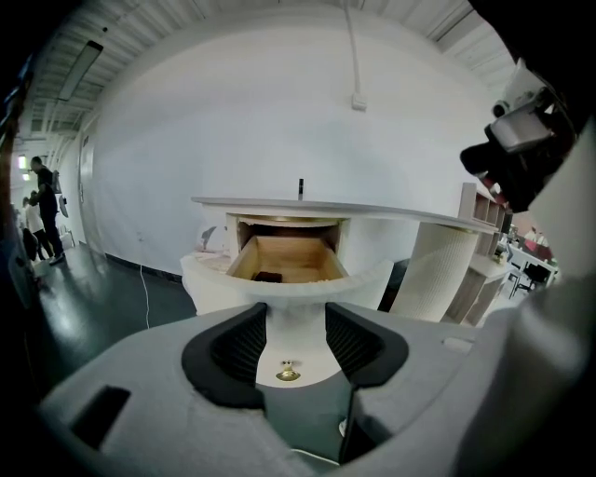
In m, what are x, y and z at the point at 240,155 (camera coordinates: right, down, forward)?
(-0.330, -0.472, 0.715)

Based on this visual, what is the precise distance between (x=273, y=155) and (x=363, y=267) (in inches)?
35.84

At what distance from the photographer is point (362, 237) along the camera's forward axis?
82.8 centimetres

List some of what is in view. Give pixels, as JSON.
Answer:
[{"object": "pillar", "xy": [435, 271]}, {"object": "small shiny brass-look knob", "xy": [287, 374]}]

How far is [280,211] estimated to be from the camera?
207 millimetres

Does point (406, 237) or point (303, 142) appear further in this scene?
point (406, 237)

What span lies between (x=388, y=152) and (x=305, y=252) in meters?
0.83

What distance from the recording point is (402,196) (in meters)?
0.77

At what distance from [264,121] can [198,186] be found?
57.0cm

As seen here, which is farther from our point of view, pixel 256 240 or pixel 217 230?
pixel 217 230

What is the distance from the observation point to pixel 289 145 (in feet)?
2.30

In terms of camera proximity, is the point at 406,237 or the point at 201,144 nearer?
the point at 201,144

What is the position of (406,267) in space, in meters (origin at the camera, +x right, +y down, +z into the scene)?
(0.743, 0.214, 0.809)

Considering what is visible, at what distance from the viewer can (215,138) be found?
26.74 inches

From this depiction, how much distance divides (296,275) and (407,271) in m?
0.64

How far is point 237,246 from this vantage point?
35.2cm

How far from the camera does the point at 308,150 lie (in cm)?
70.7

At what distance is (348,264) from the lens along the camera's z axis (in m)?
0.89
